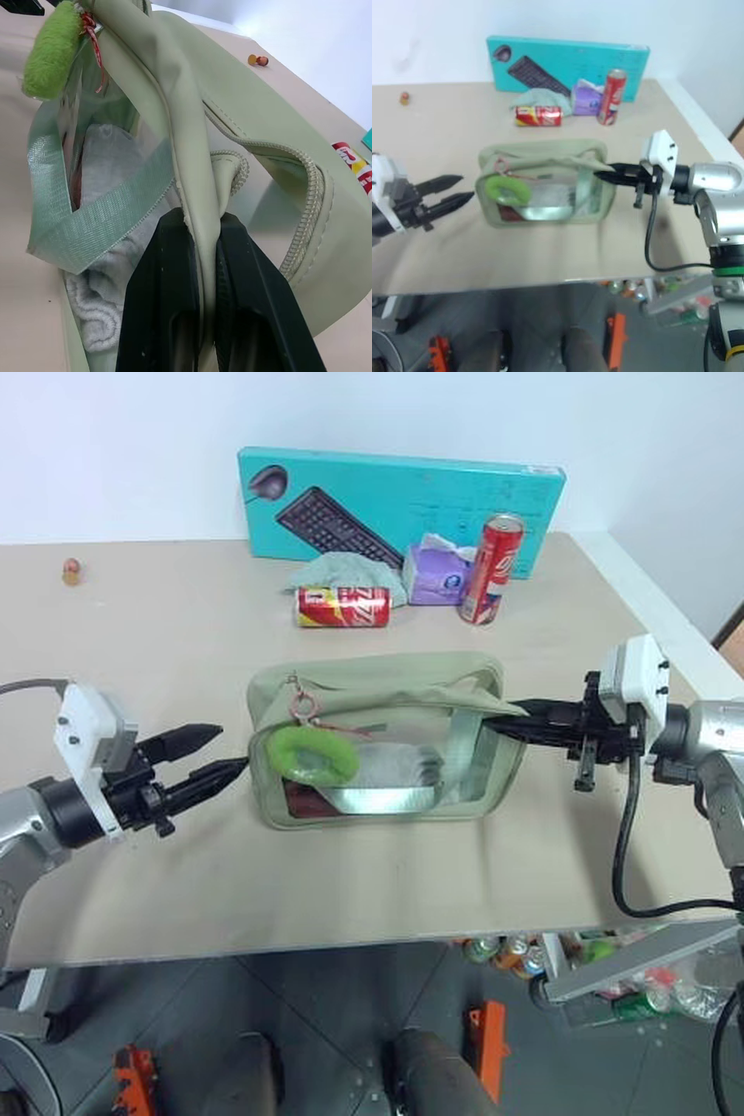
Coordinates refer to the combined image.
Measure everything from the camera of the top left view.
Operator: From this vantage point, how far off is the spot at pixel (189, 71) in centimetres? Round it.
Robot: 11
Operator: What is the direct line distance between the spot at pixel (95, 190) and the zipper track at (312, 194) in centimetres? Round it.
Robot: 14
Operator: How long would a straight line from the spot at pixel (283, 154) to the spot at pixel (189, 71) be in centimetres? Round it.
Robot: 4
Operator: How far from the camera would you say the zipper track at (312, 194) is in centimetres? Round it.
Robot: 9
